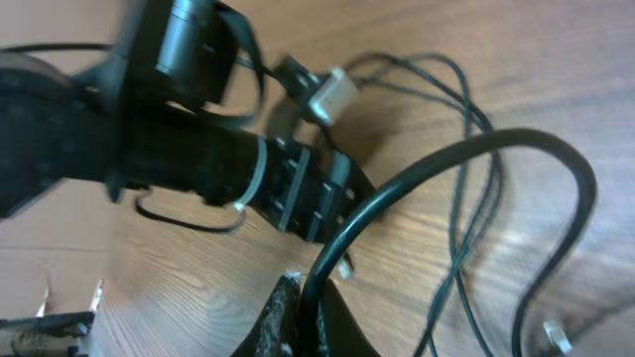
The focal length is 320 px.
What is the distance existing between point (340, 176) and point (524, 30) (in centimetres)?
19.1

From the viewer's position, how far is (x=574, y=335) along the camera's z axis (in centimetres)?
20.0

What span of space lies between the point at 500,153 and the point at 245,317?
13.73 inches

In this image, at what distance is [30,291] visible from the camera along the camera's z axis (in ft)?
2.31

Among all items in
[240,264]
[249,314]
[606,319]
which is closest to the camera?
[606,319]

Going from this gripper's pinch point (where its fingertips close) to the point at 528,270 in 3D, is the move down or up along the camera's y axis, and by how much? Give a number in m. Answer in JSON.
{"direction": "down", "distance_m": 0.030}

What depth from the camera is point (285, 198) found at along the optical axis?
9.14 inches

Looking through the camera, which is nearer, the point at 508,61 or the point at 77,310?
the point at 508,61

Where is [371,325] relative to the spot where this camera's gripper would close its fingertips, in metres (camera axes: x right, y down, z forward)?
(0.052, 0.102, 0.199)

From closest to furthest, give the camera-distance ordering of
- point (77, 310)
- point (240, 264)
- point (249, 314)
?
point (249, 314) < point (240, 264) < point (77, 310)

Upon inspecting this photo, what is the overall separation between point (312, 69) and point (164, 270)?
45.0cm

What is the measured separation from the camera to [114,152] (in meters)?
0.17

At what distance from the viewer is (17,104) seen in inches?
5.59

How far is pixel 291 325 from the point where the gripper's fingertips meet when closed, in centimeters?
2.7

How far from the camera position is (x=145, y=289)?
24.83 inches

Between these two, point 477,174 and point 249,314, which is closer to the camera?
point 477,174

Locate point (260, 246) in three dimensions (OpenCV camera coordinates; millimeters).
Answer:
(-71, 91, 421)

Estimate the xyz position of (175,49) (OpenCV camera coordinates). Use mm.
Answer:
(-80, -73, 183)

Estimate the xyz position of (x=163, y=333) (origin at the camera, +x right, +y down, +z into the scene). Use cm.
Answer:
(-25.9, 26.9, 54.7)

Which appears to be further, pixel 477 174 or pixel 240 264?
pixel 240 264

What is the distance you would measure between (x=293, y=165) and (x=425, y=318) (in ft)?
0.55

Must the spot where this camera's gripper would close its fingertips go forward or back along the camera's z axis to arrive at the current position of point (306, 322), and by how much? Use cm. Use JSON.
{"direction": "back", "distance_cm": 1.8}

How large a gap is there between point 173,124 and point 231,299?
0.31 meters

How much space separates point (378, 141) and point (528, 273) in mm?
170

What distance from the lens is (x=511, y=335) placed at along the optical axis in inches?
8.72

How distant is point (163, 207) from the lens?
651 millimetres

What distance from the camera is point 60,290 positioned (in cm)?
74.5
